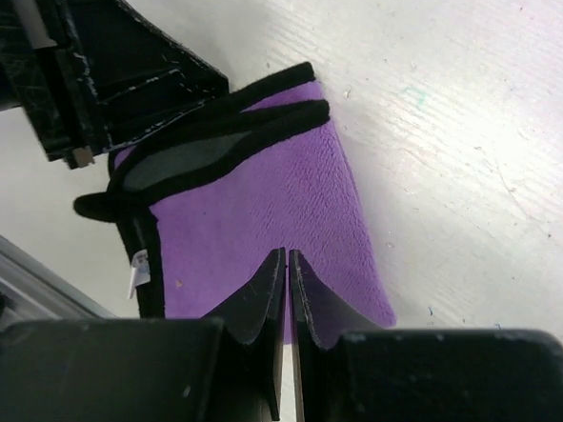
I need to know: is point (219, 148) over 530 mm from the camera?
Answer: nope
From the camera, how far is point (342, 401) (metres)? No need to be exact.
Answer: 0.03 m
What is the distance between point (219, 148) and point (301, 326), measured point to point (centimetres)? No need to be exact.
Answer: 16 cm
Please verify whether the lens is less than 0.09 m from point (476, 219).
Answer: nope
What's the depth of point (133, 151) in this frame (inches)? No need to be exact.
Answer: 9 in
